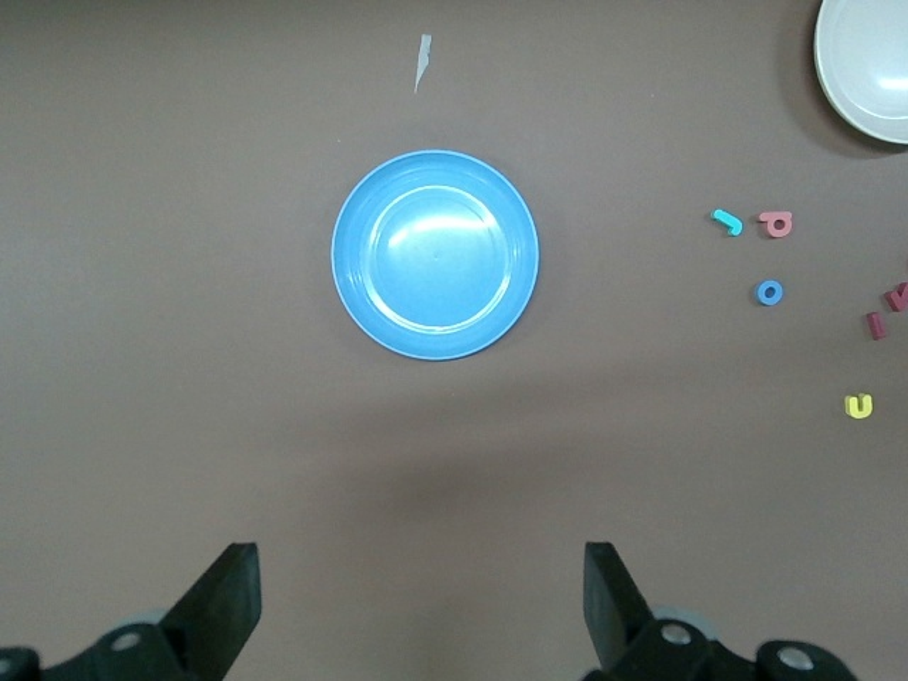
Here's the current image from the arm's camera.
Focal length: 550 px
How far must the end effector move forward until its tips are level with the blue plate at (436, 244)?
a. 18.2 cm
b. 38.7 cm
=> b
